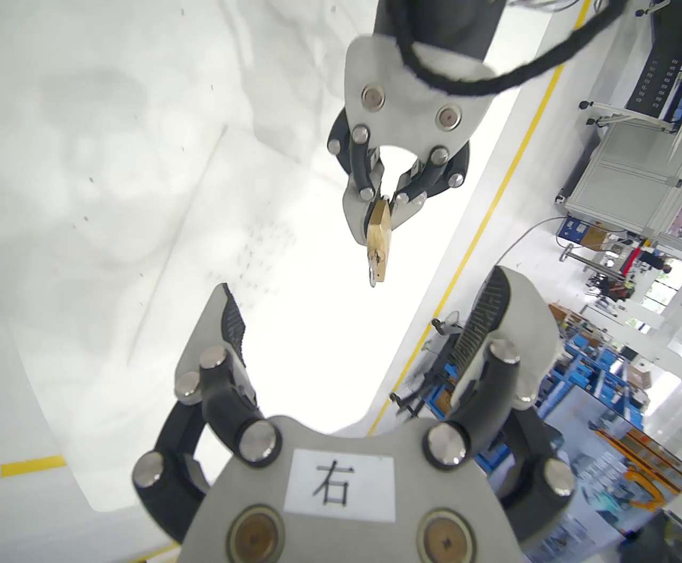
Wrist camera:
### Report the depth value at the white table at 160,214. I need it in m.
Roughly 0.23 metres.

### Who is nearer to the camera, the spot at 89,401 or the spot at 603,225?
It's the spot at 89,401.

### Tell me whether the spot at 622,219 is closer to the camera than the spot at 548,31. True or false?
False.

